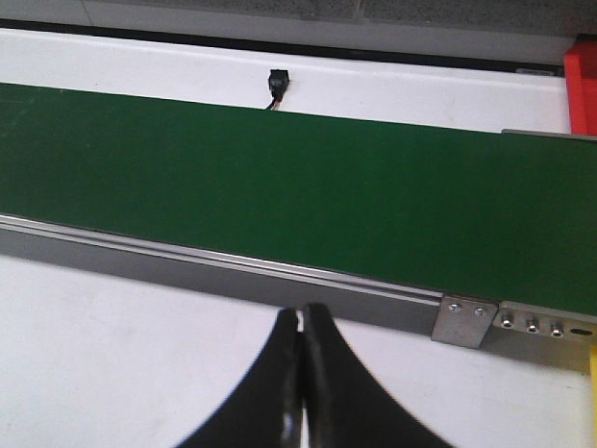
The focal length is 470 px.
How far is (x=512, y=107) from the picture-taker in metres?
0.468

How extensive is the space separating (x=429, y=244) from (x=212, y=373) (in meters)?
0.180

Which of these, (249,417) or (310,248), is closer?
(249,417)

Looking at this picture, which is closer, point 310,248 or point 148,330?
point 310,248

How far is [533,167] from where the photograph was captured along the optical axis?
0.338 meters

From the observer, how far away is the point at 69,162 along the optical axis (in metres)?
0.377

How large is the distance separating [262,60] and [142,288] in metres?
0.307

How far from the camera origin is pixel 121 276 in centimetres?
39.3

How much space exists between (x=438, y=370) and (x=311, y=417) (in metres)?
0.263

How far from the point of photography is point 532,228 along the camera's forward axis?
309 millimetres

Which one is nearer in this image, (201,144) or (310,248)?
(310,248)

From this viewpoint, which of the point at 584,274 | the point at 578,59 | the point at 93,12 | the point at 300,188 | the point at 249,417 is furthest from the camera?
the point at 93,12

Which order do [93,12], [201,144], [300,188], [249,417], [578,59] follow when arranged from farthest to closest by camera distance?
[93,12] → [578,59] → [201,144] → [300,188] → [249,417]

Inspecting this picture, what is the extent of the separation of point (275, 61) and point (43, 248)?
12.59 inches

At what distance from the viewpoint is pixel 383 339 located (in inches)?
13.56

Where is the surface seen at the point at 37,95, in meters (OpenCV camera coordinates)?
(-0.236, -0.116, 0.430)

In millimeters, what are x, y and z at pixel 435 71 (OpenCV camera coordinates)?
(148, -166, 511)

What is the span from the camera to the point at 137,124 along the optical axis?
1.319 feet

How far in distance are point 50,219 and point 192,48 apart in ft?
1.049

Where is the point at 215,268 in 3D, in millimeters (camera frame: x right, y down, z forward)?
(-59, 32, 338)

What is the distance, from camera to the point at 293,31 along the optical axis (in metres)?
0.538

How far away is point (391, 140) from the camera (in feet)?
1.203

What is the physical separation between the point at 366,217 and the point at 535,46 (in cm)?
29.3
